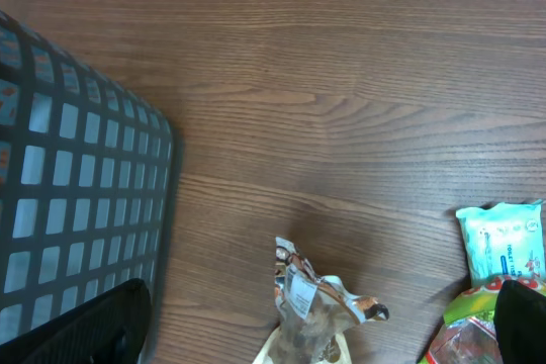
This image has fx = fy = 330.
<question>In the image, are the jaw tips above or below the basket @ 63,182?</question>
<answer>below</answer>
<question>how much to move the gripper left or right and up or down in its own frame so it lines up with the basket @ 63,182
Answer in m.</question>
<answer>left by 0.188 metres, down by 0.033 metres</answer>
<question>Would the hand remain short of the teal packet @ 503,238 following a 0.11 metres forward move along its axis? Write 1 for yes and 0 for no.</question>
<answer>1</answer>
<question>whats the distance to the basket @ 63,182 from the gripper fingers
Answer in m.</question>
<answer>roughly 0.240 metres</answer>
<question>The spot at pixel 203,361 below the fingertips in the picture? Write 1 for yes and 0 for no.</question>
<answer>1</answer>
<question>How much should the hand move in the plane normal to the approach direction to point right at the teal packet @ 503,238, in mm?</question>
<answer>right by 184 millimetres, down by 120 millimetres</answer>
